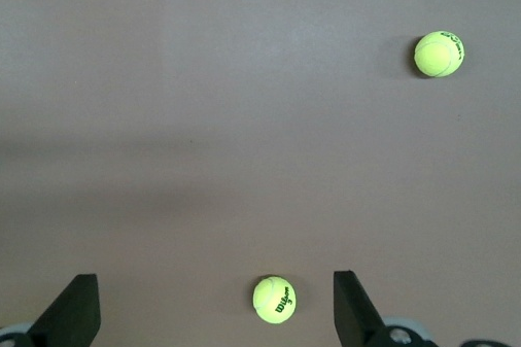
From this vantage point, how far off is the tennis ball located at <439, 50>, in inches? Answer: 22.2 in.
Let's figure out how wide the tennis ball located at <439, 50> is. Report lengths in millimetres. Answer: It measures about 65 mm.
